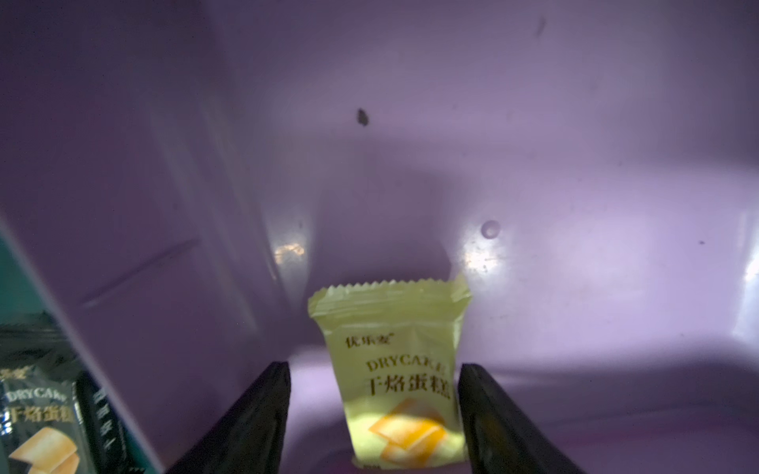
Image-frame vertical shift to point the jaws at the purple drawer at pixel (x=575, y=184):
Up.
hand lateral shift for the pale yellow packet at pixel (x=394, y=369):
Right by 0.6 cm.
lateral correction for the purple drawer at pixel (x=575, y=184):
Right by 6.6 cm.
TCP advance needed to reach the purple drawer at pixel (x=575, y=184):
2.3 cm.
